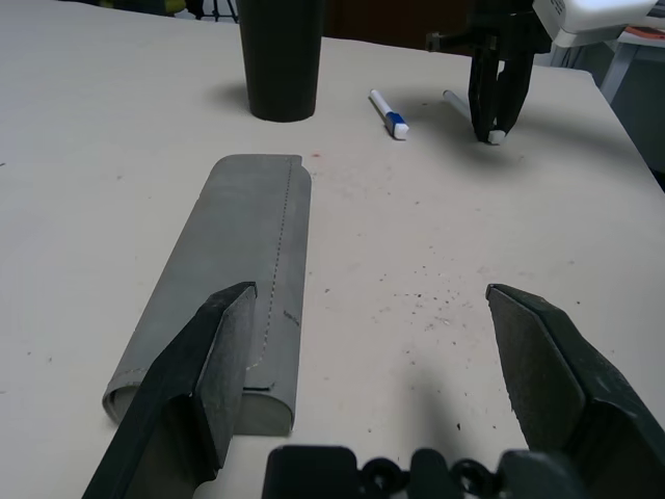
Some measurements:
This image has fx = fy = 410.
1. Identify whichever of the spot at pixel (185, 356) and the spot at pixel (363, 89) lies farther from the camera.
The spot at pixel (363, 89)
2. distance from camera to the spot at pixel (202, 54)?
Approximately 514 mm
3. I'm trying to figure out if the spot at pixel (269, 115) or the spot at pixel (118, 225) is closer to the camera. Which?
The spot at pixel (118, 225)
4. What's the depth to the spot at pixel (61, 239)?
Approximately 211 mm
5. Distance of the spot at pixel (455, 384) relative to the spot at pixel (185, 356)?
Approximately 109 mm
